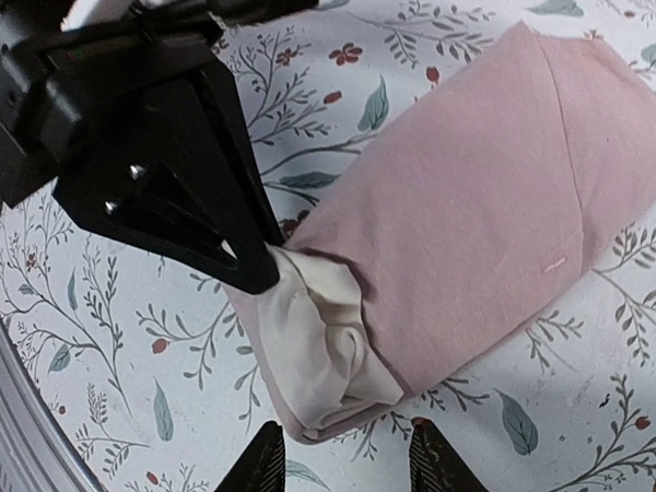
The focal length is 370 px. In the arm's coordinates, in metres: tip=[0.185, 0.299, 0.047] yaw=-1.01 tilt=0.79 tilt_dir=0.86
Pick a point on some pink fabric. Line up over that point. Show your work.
Pink fabric: at (491, 194)
Where the gripper would land: (370, 420)
Error right in the picture ≈ 0.049 m
Error up in the picture ≈ 0.078 m
Picture right, in the arm's axes = (cos(yaw), sin(yaw)) = (cos(-1.01), sin(-1.01)) = (0.532, -0.847)
Picture up, in the arm's axes = (-sin(yaw), cos(yaw)) = (0.847, 0.532)
Move = error right · picture right + error up · picture up = 0.049 · (0.532, -0.847) + 0.078 · (0.847, 0.532) = (0.092, 0.000) m
Goal = tip + move = (0.185, 0.299) + (0.092, 0.000) = (0.277, 0.299) m
Length of the move = √(0.092² + 0.000²) = 0.092 m
Lined up before moving (within 0.02 m)? 0.092 ≥ 0.02, so no
